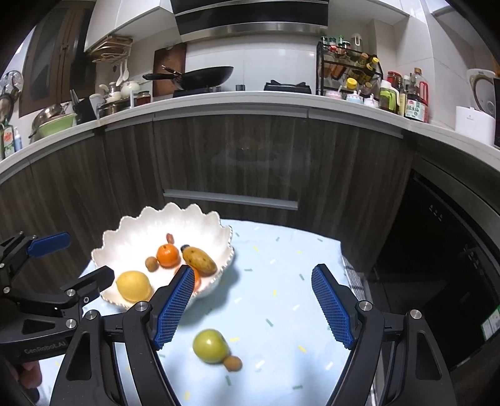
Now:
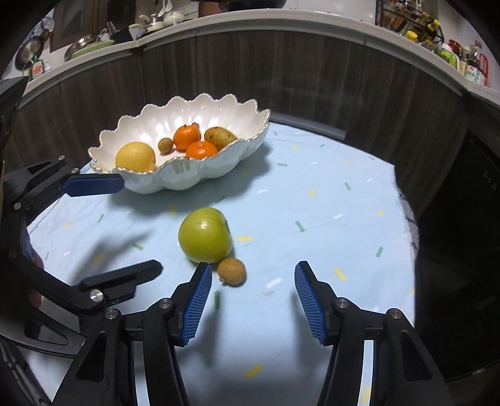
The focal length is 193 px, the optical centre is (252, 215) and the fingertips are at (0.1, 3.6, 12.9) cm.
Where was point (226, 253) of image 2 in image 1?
[226, 354]
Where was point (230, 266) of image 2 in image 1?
[231, 361]
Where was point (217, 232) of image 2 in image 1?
[219, 345]
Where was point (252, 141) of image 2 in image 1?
[224, 268]
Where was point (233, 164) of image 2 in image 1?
[215, 287]
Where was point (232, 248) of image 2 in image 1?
[229, 350]
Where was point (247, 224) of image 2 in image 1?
[233, 328]
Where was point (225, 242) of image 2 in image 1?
[225, 350]
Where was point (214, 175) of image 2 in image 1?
[202, 296]
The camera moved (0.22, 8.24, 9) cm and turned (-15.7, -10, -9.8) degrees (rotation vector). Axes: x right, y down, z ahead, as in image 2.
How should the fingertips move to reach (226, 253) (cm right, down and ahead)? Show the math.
Same point in image 1: (226, 354)
Lens distortion: too large to triangulate
Depth by eye ≈ 15.3 cm
Right of the camera = (x - centre x) * depth / focal length = (226 - 252) * 15.3 / 193 = -2.1 cm
Down from the camera = (y - centre y) * depth / focal length = (253 - 215) * 15.3 / 193 = 3.0 cm
From the fingertips = (right, down, depth) - fingertips = (-2.1, 3.0, 15.3) - (0.1, 3.6, 12.9) = (-2.2, -0.6, 2.4) cm
Would closing now pinch that exact spot? no
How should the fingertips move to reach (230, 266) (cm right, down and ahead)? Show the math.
Same point in image 1: (231, 361)
Lens distortion: too large to triangulate
Depth by eye ≈ 14.9 cm
Right of the camera ≈ -1.8 cm
Down from the camera ≈ 4.1 cm
From the fingertips = (right, down, depth) - fingertips = (-1.8, 4.1, 14.9) - (0.1, 3.6, 12.9) = (-1.9, 0.5, 2.0) cm
Would closing now pinch that exact spot? no
